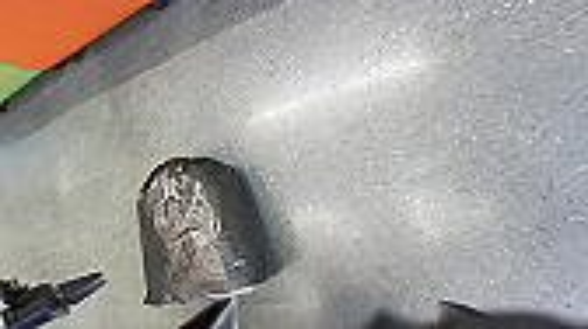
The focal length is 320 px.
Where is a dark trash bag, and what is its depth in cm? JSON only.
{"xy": [197, 218], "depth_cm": 65.8}
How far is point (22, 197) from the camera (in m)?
1.40
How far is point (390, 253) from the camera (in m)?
0.65
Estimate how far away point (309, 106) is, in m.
0.73
